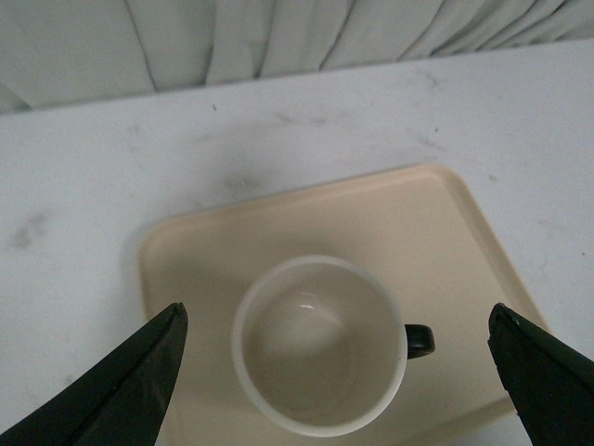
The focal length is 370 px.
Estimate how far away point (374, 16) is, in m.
0.346
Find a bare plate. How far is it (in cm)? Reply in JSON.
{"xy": [411, 225], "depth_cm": 33.3}
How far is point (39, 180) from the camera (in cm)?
30.8
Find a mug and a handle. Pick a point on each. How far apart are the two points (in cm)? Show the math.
Mug: pixel (322, 343), depth ~ 27.3 cm
Handle: pixel (419, 334), depth ~ 21.9 cm
Gap in the image plane ~ 5.8 cm
Depth gap = 27.3 - 21.9 = 5.4 cm
Straight-line distance = sqrt(gap in the image plane**2 + depth gap**2) = sqrt(5.8**2 + 5.4**2) = 7.9 cm
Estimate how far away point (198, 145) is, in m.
0.345
